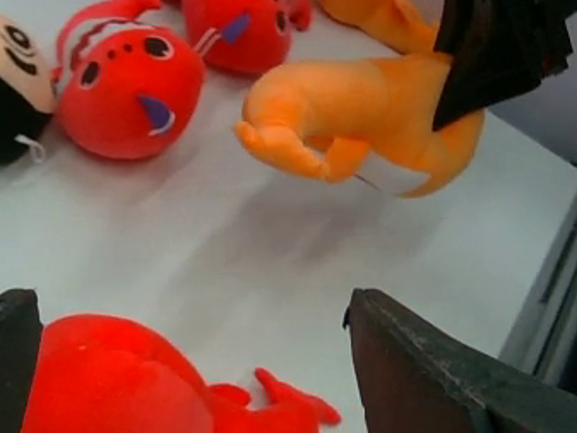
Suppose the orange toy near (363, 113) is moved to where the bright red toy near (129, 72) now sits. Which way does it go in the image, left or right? left
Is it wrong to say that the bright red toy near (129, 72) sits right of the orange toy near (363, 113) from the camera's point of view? yes
